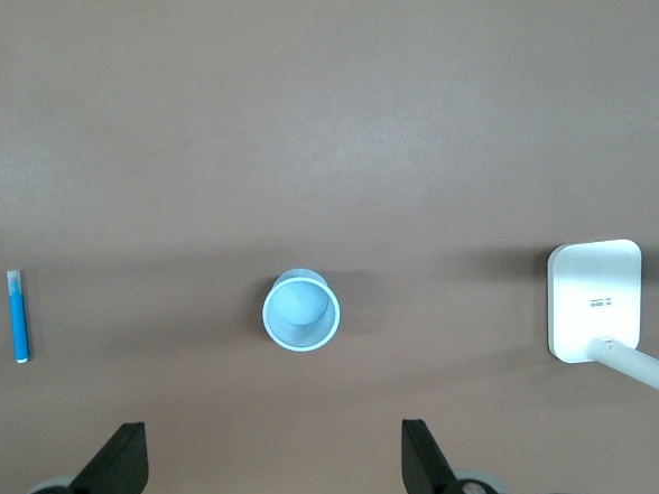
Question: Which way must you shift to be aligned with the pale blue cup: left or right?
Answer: right

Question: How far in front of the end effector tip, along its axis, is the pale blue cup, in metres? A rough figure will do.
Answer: 0.43 m

